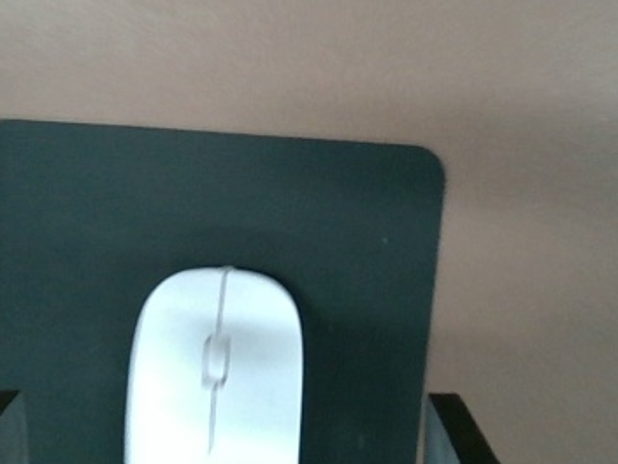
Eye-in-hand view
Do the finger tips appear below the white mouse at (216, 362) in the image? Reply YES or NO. YES
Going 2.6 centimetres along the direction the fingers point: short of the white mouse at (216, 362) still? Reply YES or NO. YES
